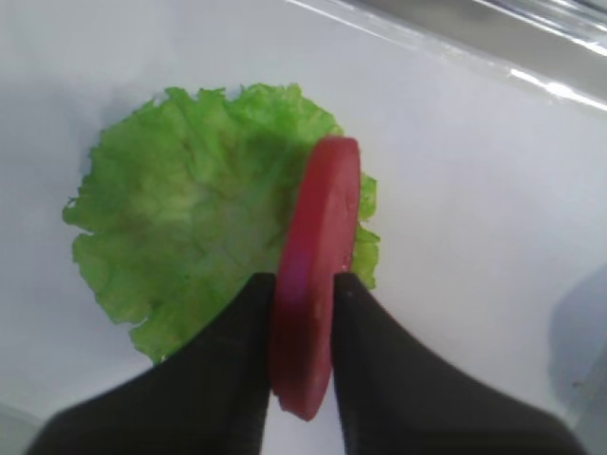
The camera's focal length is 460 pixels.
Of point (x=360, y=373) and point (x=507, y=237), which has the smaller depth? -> Point (x=360, y=373) is nearer.
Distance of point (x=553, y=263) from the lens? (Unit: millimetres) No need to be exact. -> 198 millimetres from the camera.
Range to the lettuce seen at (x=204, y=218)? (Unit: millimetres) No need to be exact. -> Somewhere near 189 millimetres.
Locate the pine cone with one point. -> The camera can't see the pine cone from here.
